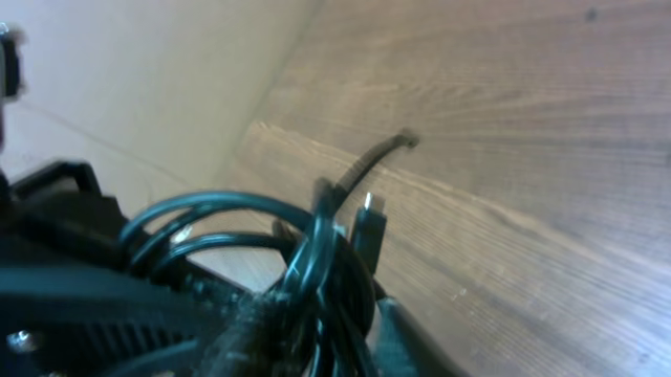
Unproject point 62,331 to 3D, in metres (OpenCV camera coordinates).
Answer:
(-0.084, 0.045, 0.105)

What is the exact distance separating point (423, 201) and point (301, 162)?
0.28 metres

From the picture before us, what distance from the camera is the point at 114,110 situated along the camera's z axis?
734 mm

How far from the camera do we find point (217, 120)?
84.7cm

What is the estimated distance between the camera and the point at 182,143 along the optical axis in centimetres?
82.0

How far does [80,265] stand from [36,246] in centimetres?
1.5

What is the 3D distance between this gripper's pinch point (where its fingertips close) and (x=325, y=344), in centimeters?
1.8

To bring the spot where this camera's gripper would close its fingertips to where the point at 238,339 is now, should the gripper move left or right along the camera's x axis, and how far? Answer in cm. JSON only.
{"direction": "left", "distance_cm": 1.8}

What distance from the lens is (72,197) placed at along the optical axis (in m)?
0.12

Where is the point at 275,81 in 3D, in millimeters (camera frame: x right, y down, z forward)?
(-149, -275, 885)

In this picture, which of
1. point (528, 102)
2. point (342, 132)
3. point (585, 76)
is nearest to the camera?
point (585, 76)

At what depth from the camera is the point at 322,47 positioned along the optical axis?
75.9 cm

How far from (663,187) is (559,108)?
10.7 cm

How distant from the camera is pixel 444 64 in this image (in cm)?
44.7

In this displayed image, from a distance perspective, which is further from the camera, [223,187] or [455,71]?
[223,187]

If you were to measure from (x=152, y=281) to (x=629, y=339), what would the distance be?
27.5cm

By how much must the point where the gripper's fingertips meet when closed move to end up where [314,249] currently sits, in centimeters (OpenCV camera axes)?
(-0.5, -1.6, 0.8)

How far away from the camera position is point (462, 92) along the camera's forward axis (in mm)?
401

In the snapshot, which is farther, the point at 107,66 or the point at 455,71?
the point at 107,66

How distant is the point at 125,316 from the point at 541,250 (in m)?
0.28

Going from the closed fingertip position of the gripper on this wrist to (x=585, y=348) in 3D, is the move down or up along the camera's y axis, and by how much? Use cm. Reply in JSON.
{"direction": "down", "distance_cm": 7.4}

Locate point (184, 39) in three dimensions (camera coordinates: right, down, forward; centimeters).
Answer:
(-33.6, -33.4, 76.5)

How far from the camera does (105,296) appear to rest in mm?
98

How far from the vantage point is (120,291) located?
10.1 centimetres

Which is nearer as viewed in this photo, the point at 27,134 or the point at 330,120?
the point at 330,120

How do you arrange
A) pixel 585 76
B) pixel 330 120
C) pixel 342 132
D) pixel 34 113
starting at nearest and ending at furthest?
pixel 585 76, pixel 342 132, pixel 330 120, pixel 34 113

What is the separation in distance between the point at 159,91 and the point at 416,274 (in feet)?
2.32
